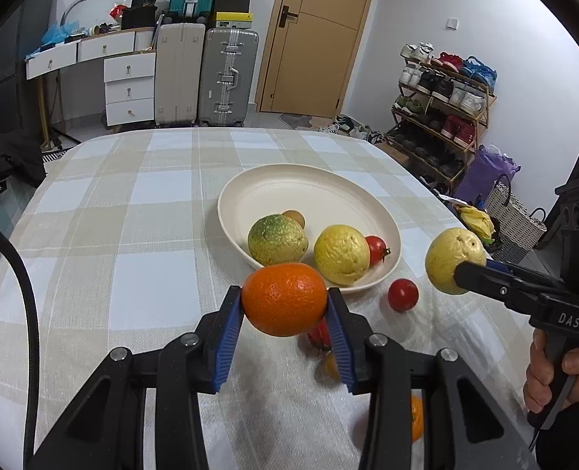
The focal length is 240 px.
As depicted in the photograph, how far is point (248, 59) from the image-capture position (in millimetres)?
1239

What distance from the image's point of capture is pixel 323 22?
1.514 metres

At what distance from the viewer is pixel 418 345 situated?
0.599ft

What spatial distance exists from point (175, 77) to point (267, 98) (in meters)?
0.975

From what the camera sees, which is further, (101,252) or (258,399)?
(101,252)

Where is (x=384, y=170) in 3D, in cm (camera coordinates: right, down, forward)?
(19.1, -12.9, 45.5)

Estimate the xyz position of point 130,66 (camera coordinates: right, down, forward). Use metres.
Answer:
(-0.948, -1.004, 0.958)

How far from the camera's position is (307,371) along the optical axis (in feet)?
0.506

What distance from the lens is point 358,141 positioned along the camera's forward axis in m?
0.558

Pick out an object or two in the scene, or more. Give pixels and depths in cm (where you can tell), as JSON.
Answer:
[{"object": "shoe rack", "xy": [444, 100], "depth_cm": 105.7}, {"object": "green-yellow guava", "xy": [277, 239], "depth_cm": 18.2}, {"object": "loose tomato", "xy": [403, 295], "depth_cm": 19.6}, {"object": "checked tablecloth", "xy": [131, 219], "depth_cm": 21.8}, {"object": "cream plate", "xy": [290, 183], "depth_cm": 31.2}, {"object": "small brown fruit", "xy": [294, 217]}]

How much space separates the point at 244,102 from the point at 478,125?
152.7 cm

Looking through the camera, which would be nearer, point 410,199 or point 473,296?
point 473,296

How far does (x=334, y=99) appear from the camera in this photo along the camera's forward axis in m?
2.174

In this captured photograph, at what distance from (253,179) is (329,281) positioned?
0.505 ft

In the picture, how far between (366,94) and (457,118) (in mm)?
1104

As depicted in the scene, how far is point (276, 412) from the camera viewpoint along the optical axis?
12.7cm

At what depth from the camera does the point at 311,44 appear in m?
1.666

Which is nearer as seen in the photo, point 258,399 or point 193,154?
point 258,399
